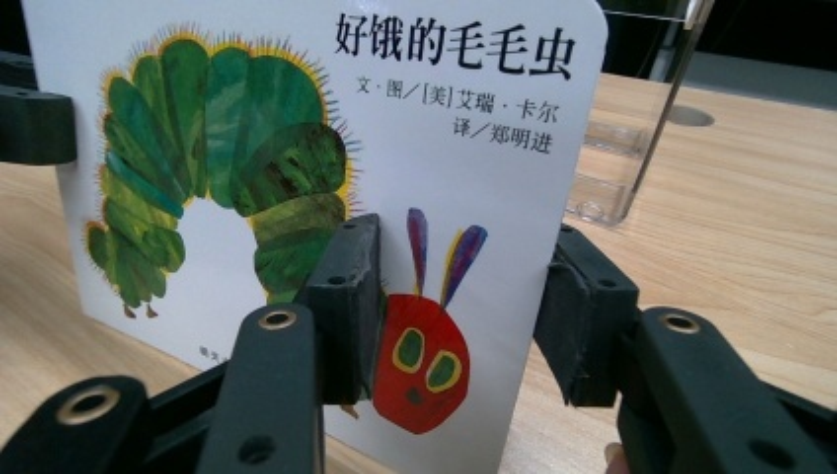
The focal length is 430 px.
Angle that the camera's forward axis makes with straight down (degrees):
52
